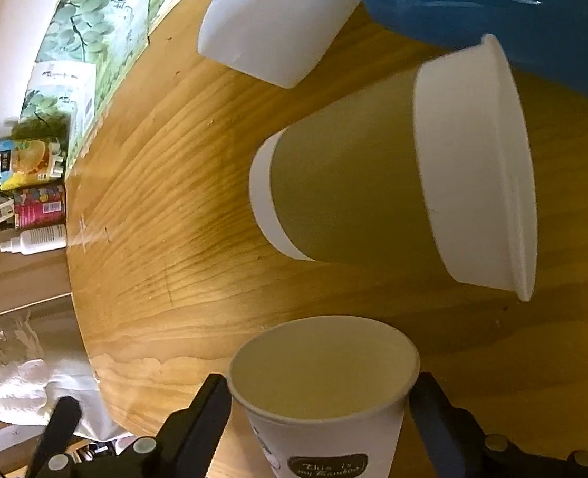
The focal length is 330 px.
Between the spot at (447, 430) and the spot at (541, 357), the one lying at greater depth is the spot at (541, 357).
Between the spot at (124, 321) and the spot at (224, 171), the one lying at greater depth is the spot at (124, 321).
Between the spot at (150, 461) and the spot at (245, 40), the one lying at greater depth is the spot at (245, 40).
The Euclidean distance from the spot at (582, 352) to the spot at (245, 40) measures 0.177 m.
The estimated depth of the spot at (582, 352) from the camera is 0.081 m.
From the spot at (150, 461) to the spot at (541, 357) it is 0.137 m.
